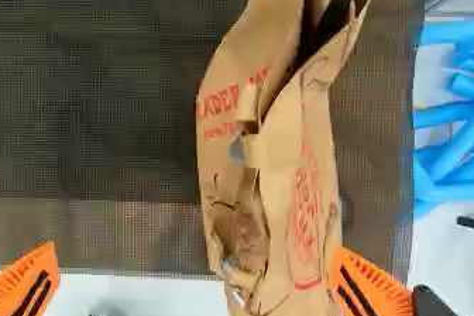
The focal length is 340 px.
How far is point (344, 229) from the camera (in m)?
0.51
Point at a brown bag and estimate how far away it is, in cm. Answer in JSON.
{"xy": [264, 131], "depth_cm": 20.9}
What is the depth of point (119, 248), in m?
0.53
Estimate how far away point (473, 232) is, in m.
1.13
